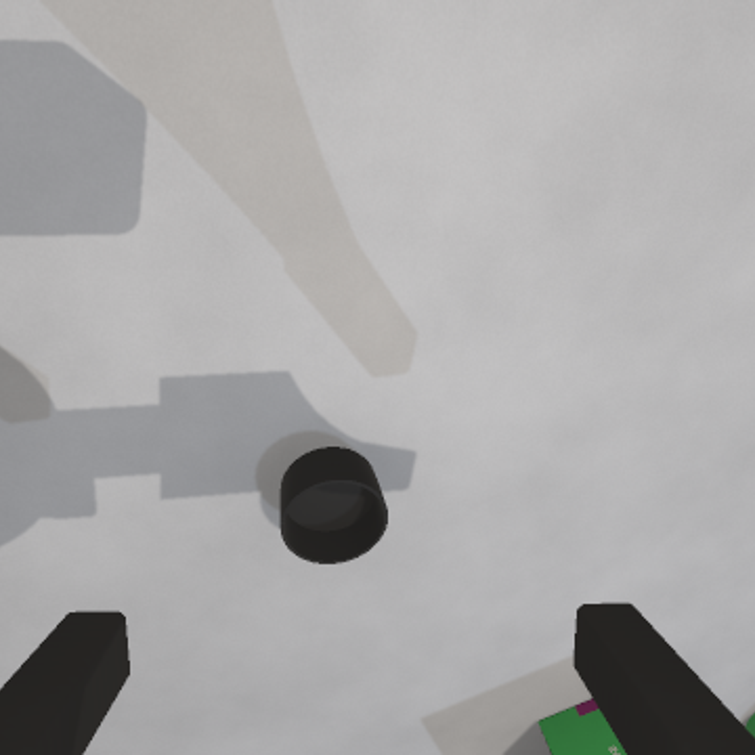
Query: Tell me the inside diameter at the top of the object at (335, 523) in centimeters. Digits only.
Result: 3.0
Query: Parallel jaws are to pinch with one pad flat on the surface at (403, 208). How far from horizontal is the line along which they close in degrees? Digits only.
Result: 90
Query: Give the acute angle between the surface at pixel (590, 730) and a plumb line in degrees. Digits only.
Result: 0
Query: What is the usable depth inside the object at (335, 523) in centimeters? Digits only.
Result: 1.3
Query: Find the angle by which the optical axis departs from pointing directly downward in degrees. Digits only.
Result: 29
